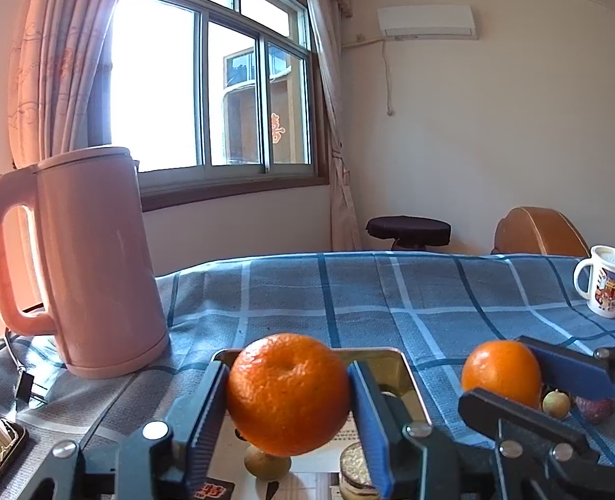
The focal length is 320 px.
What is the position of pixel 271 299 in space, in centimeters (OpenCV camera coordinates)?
(-4.5, 6.0, 38.9)

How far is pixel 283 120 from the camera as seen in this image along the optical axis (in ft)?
6.864

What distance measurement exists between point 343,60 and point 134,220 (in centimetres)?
274.4

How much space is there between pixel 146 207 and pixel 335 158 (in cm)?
166.2

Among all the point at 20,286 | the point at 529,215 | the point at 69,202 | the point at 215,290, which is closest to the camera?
the point at 69,202

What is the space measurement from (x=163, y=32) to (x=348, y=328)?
4.902ft

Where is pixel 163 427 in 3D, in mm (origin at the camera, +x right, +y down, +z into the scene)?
(-38, 46, 69)

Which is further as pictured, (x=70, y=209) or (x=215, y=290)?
(x=215, y=290)

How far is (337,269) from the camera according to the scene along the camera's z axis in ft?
1.414

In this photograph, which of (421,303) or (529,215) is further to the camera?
(529,215)

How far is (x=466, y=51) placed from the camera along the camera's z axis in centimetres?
195.0

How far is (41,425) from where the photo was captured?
171 millimetres

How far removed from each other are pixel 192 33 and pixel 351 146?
5.401 ft

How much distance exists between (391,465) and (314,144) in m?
2.399

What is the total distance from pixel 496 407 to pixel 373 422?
0.155ft

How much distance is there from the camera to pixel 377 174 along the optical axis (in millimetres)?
2556

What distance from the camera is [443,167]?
230.1cm

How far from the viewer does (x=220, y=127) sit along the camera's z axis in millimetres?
1544

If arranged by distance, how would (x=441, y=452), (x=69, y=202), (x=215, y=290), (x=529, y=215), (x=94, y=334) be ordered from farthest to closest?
(x=529, y=215) > (x=215, y=290) > (x=94, y=334) > (x=69, y=202) > (x=441, y=452)

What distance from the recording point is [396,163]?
8.105 feet

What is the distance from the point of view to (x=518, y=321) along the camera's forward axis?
13.92 inches

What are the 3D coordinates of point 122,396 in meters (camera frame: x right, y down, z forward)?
(-0.162, 0.125, 0.222)

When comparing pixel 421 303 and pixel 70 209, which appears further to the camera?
pixel 421 303
